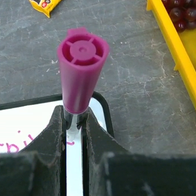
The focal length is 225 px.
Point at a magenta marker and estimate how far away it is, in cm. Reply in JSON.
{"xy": [81, 70], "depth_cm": 6.2}
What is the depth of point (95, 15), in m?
0.425
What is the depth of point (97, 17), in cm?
42.2
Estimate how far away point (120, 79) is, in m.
0.362
